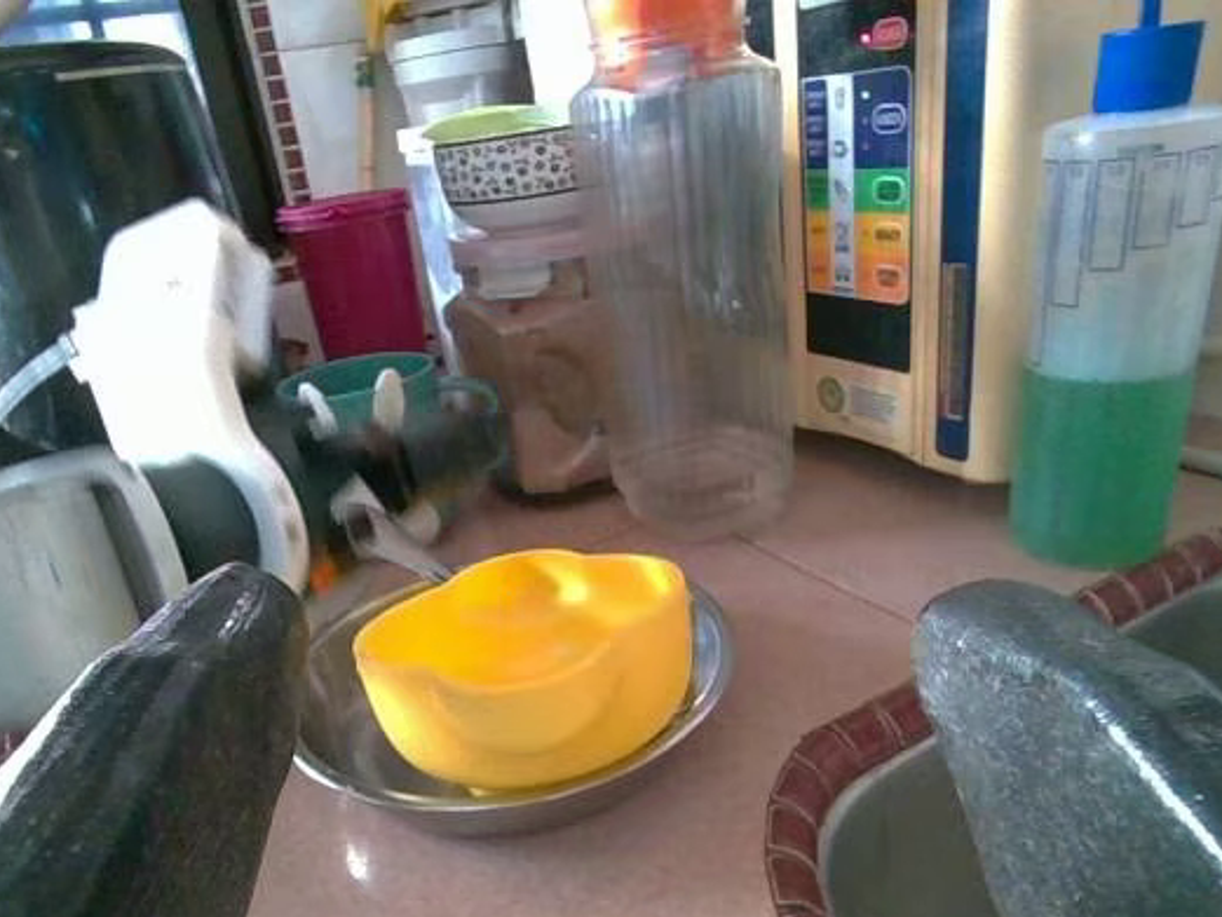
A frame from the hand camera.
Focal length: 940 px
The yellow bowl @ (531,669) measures 10.6 centimeters across.
